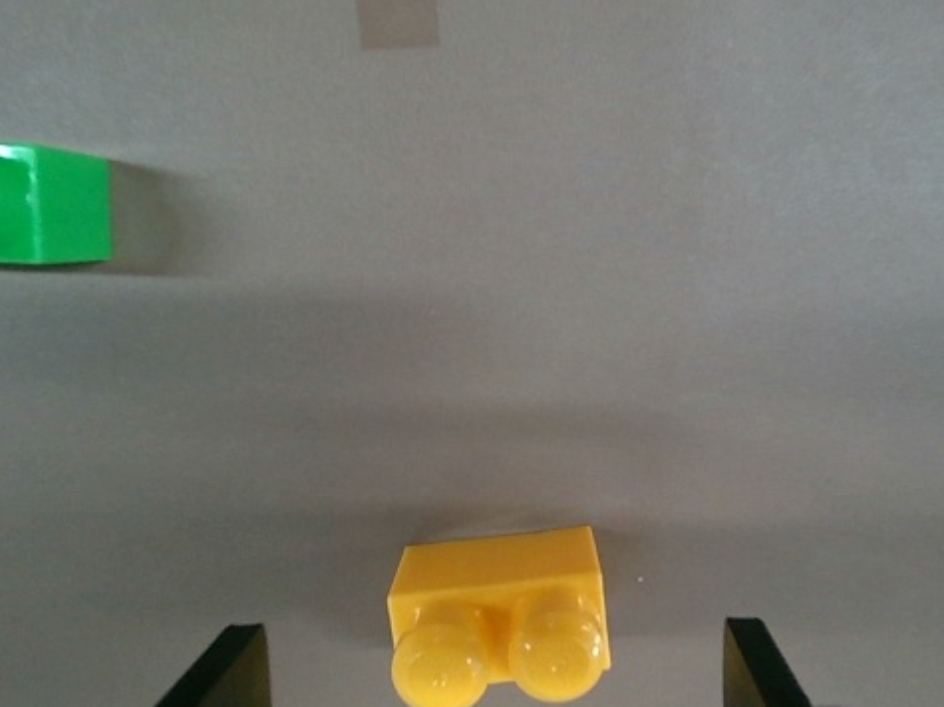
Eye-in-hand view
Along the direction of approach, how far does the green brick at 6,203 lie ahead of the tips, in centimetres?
3.2 centimetres
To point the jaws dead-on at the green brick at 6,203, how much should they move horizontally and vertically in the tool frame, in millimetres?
123 millimetres left and 95 millimetres up
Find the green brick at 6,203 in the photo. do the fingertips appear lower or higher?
lower
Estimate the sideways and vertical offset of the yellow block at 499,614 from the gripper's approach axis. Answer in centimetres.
0.4 centimetres left and 2.1 centimetres down
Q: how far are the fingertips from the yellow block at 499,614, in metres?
0.061 metres
